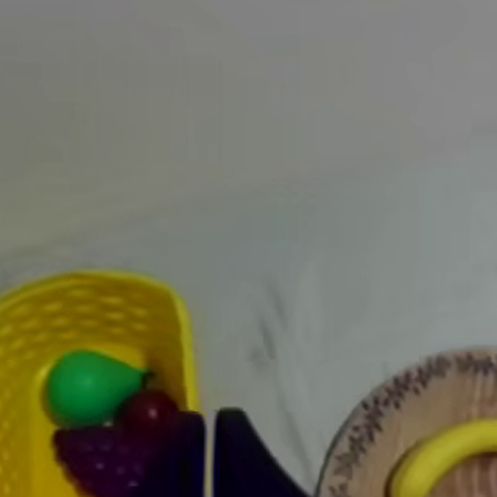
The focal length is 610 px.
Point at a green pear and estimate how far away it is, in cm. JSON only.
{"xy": [88, 385], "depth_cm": 50.3}
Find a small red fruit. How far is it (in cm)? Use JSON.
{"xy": [151, 413], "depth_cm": 49.2}
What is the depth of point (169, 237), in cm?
66.0
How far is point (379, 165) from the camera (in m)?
0.68
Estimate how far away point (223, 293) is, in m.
0.61
